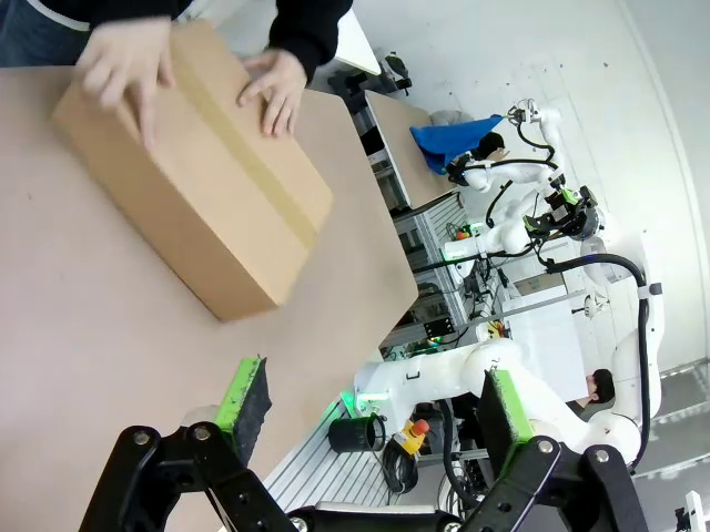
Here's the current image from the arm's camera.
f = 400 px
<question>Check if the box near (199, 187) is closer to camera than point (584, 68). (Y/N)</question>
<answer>Y</answer>
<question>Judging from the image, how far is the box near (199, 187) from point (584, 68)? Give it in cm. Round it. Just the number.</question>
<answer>309</answer>
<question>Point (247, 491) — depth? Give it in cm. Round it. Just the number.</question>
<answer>8</answer>
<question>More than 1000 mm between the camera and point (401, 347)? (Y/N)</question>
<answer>Y</answer>
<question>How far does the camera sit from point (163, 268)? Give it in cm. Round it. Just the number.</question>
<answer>45</answer>
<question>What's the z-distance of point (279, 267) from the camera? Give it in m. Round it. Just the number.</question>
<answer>0.48</answer>
